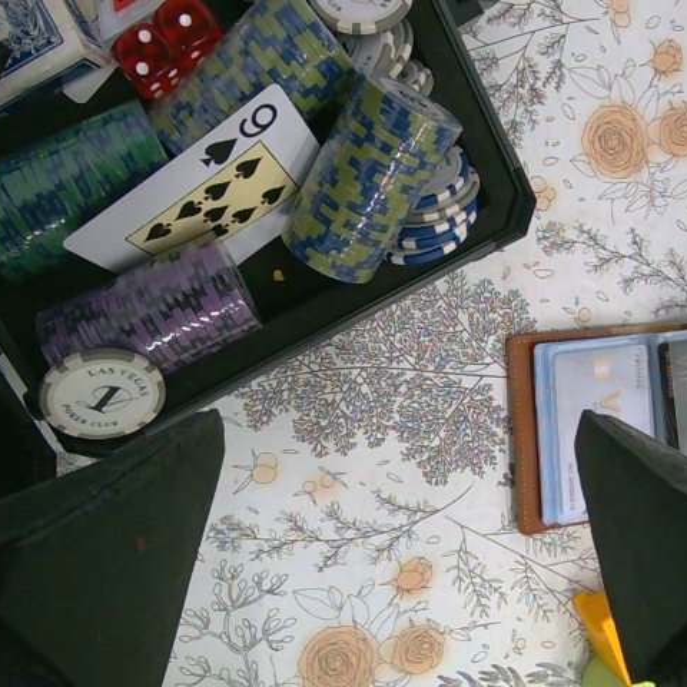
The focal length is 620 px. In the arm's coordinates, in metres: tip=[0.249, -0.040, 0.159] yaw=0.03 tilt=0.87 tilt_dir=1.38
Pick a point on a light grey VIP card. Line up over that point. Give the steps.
Light grey VIP card: pixel (600, 375)
Where the gripper would land: (328, 380)
Gap right in the image ≈ 0.140 m
Gap up in the image ≈ 0.001 m
Image right, in the arm's axes = (cos(yaw), sin(yaw)) = (cos(0.03), sin(0.03)) = (1.000, 0.030)
Image up, in the arm's axes = (-sin(yaw), cos(yaw)) = (-0.030, 1.000)
Move = gap right · image right + gap up · image up = 0.140 · (1.000, 0.030) + 0.001 · (-0.030, 1.000) = (0.140, 0.005) m
Target = tip + move = (0.249, -0.040) + (0.140, 0.005) = (0.389, -0.035) m
Distance to move = √(0.140² + 0.005²) = 0.140 m
Lined up to begin with (within 0.02 m)? 0.140 ≥ 0.02, so no
